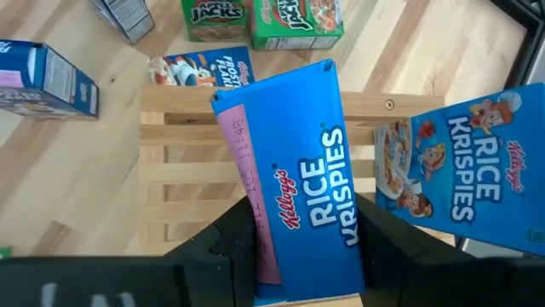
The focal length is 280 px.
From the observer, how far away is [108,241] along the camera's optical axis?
0.326 meters

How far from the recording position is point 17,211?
1.014 feet

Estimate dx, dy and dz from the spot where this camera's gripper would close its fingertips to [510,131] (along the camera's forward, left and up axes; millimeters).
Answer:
(13, -96, 29)

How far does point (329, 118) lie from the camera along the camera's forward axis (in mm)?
80

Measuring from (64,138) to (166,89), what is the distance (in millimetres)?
219

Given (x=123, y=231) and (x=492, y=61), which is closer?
(x=123, y=231)

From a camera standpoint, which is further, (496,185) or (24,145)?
(24,145)

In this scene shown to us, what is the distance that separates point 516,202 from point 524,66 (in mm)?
506

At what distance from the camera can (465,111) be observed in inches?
5.67

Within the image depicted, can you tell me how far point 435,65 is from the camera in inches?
17.65

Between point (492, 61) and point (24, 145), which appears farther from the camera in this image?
point (492, 61)

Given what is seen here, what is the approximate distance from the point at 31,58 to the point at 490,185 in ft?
1.052

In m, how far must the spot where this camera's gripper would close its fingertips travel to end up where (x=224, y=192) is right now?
0.256

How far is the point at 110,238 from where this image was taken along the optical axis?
0.327m

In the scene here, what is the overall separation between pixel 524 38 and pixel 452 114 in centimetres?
52.2

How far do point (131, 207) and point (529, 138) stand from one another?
0.364m

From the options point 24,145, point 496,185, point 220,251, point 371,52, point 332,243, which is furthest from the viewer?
point 371,52

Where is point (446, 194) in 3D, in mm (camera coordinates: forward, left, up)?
(154, -97, -22)

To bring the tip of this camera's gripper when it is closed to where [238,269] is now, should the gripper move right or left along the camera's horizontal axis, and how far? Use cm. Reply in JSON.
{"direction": "left", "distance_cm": 1.9}

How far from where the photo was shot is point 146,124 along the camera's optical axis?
7.47 inches

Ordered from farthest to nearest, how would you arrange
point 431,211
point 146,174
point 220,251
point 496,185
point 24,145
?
point 24,145, point 146,174, point 431,211, point 496,185, point 220,251

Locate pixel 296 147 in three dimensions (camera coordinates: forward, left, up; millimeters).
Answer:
(80, -7, 2)

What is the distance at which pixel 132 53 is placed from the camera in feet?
1.142

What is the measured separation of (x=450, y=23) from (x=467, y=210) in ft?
1.482

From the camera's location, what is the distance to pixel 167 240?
0.621 ft

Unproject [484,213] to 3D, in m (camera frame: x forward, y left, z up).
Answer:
(0.133, -0.103, -0.029)

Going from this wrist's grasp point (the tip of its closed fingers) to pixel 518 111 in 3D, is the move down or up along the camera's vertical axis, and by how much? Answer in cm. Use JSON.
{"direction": "up", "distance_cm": 3.7}
